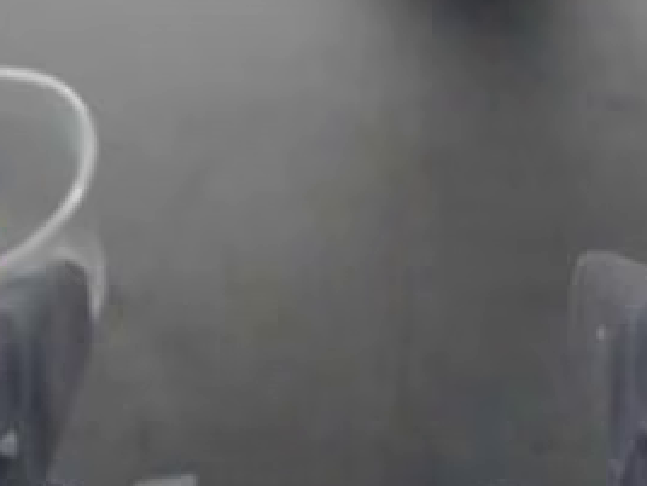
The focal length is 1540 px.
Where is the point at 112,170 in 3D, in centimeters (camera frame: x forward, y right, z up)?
(57.9, -7.9, 2.7)

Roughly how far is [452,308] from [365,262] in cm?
3.7

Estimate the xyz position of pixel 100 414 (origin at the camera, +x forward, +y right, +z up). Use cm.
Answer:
(51.5, -7.4, -5.7)

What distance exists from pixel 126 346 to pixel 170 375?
0.021 meters

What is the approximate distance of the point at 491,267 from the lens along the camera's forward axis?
1.702 feet

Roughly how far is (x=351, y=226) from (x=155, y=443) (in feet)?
0.338

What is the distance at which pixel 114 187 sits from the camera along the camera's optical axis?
57.3cm

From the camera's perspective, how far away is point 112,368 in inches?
20.67

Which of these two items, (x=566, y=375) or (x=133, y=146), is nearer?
(x=566, y=375)

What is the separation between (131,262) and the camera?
21.69 inches

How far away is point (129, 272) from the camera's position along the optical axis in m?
0.549

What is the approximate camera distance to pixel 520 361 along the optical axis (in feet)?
1.625

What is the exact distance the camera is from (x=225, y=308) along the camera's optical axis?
0.530 meters

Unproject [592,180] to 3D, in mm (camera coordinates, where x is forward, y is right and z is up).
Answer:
(532, 93, 22)

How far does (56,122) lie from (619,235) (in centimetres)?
19.5

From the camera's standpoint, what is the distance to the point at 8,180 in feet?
1.828

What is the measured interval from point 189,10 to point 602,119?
0.584ft

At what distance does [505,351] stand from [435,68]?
0.423ft

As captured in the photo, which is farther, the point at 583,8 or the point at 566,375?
the point at 583,8

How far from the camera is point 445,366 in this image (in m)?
0.499
